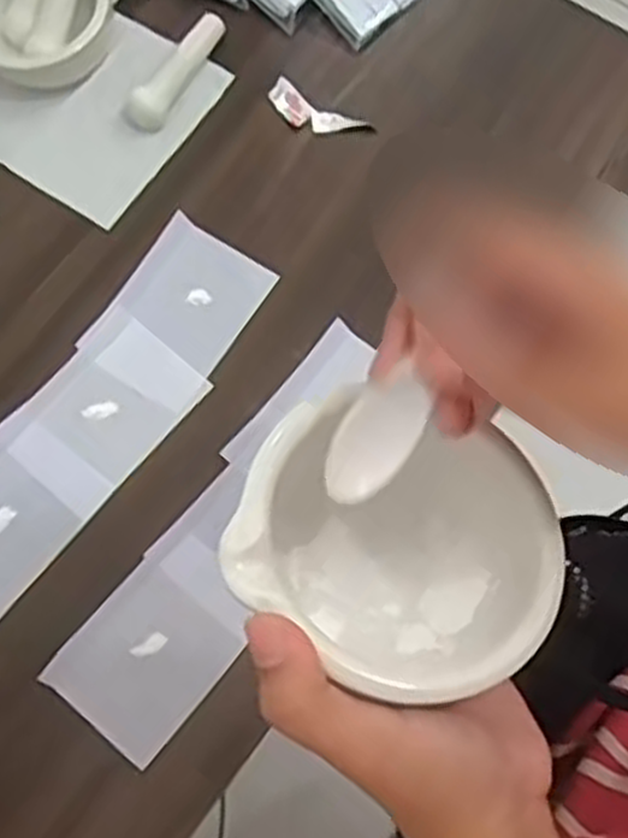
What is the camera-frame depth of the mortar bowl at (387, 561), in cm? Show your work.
Edges: (218, 548), (565, 548)
True span across the view ≈ 11.1 cm
Span in pixels = 565 − 218 = 347 px
Focal length ≈ 930 px
Distance = focal length × true span ÷ span in pixels = 930 × 11.1 ÷ 347 = 29.7 cm
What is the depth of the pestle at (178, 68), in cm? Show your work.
Edges: (212, 12), (135, 127)
True span across the view ≈ 9.3 cm
Span in pixels = √((212 − 135)² + (127 − 12)²) = 138 px
Distance = focal length × true span ÷ span in pixels = 930 × 9.3 ÷ 138 = 62.7 cm
